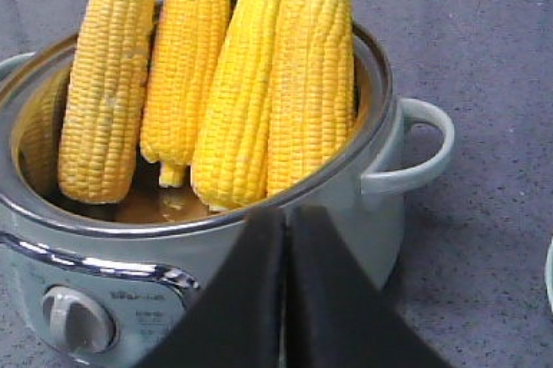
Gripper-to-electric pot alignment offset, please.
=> 3.3 in left and 5.1 in down
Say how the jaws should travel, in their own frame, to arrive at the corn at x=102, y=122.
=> 4.4 in left, 4.3 in down and 12.0 in forward
